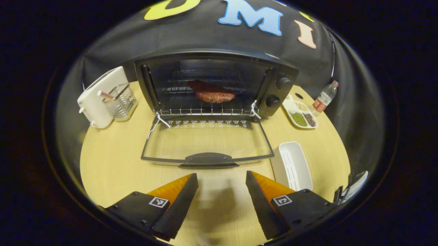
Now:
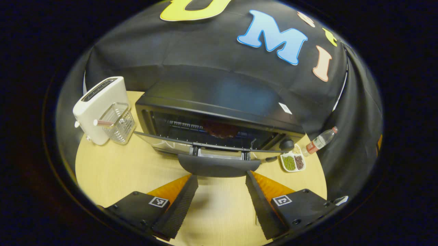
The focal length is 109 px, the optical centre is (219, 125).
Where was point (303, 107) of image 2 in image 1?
[301, 75]
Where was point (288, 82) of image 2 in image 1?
[278, 50]
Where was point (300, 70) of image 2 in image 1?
[286, 40]
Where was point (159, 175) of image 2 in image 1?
[161, 148]
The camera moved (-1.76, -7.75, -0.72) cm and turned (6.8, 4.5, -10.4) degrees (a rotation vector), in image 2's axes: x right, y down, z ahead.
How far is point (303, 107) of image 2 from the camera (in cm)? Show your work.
Match in image 1: (301, 75)
Lens distortion: too large to triangulate
Depth ≈ 60.0 cm
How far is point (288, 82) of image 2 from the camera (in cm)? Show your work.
Match in image 1: (278, 50)
Lens distortion: too large to triangulate
Depth ≈ 49.3 cm
